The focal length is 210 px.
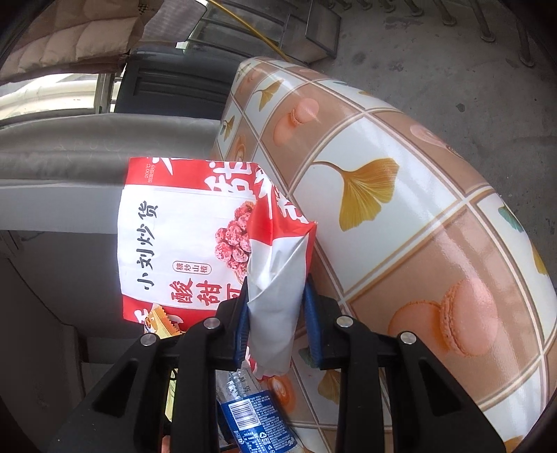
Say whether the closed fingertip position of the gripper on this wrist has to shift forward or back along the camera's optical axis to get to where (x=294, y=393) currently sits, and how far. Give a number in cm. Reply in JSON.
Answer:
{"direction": "forward", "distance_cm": 4.7}

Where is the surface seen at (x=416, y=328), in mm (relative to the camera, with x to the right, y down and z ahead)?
(72, 50, 84)

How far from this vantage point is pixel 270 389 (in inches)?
8.07

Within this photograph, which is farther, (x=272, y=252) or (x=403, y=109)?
(x=403, y=109)

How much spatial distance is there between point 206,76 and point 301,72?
62.2 cm

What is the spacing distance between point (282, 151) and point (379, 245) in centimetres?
14.1

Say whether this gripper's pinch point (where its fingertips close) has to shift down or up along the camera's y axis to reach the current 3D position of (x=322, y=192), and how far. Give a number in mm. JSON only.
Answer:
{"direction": "up", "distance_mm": 66}

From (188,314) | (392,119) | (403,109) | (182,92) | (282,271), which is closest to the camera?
(282,271)

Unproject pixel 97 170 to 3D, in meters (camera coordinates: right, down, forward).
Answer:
(-0.712, -0.240, 0.600)

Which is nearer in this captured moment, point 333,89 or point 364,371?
point 364,371

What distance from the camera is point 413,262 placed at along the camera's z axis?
0.305ft

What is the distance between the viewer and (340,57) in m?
0.71

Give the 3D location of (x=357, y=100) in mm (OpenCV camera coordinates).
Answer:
(67, -108, 145)

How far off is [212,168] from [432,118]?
0.64 meters

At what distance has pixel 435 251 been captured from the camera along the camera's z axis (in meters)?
0.08

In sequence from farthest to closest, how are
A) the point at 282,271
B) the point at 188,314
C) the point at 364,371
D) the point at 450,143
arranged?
1. the point at 450,143
2. the point at 188,314
3. the point at 282,271
4. the point at 364,371

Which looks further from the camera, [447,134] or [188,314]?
[447,134]

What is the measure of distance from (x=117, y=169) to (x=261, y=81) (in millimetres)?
705

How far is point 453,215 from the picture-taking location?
0.257ft

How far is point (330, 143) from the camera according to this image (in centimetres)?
14.9

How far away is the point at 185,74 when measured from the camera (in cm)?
58.1

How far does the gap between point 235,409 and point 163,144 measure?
825 mm

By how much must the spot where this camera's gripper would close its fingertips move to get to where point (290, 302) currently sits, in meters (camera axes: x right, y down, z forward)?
(0.006, -0.001, -0.028)

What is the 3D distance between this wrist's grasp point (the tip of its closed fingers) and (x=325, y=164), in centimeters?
9.6

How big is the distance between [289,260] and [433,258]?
73mm

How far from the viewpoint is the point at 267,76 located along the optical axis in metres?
0.26

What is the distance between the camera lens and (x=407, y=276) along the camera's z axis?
0.310 ft
